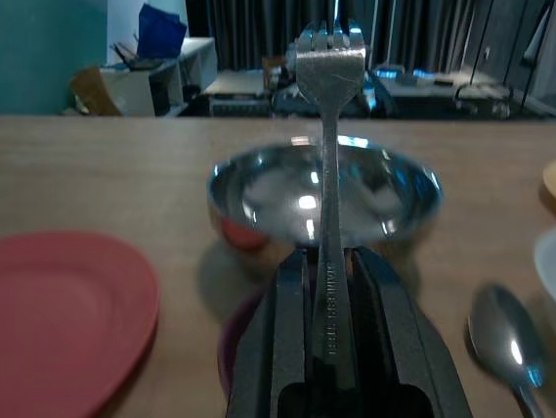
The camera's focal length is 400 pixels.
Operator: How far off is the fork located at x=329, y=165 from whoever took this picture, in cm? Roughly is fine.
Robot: Around 13 cm.
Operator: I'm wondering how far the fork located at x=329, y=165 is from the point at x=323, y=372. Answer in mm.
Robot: Around 70 mm.
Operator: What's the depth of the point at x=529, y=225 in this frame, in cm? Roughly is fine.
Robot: Around 33 cm.
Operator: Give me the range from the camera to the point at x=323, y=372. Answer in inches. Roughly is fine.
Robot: Around 3 in.
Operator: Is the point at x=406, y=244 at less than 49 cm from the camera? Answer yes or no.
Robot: Yes.
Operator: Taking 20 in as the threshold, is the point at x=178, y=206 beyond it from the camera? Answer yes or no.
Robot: No.
